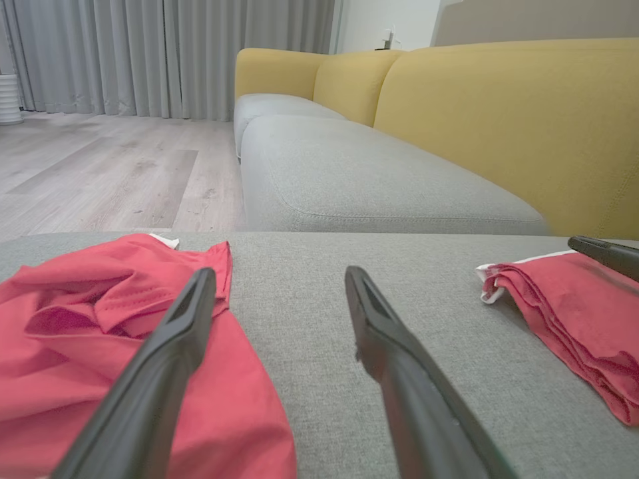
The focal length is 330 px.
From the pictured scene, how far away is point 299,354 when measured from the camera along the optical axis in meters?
0.200

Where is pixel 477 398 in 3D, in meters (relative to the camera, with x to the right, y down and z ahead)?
(0.091, 0.092, 0.192)

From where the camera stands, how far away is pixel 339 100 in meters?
1.976

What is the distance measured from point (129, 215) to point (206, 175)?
0.586 m

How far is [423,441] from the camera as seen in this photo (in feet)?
0.207

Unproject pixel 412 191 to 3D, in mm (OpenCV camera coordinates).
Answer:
(172, -90, 640)

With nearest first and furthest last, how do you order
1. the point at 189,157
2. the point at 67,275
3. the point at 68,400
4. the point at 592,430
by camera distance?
the point at 68,400 → the point at 67,275 → the point at 592,430 → the point at 189,157

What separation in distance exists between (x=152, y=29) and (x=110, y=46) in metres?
0.418

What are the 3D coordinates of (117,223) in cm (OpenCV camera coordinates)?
(-72.4, -6.1, 109.2)

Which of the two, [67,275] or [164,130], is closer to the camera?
[67,275]

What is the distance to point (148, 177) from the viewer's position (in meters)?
1.561

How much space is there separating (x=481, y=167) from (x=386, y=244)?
26.64 inches

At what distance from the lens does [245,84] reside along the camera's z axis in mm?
2520

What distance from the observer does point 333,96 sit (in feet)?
6.921

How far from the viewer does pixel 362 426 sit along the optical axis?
0.540 feet

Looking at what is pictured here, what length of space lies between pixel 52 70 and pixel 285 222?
355.9cm

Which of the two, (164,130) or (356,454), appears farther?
(164,130)

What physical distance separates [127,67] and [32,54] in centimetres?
81.7

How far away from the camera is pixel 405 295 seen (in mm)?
275

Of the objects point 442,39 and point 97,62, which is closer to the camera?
point 442,39

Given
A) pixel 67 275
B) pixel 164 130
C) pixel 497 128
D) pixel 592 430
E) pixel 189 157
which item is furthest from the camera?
pixel 164 130

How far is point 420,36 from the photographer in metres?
1.799

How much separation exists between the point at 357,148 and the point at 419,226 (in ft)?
1.196
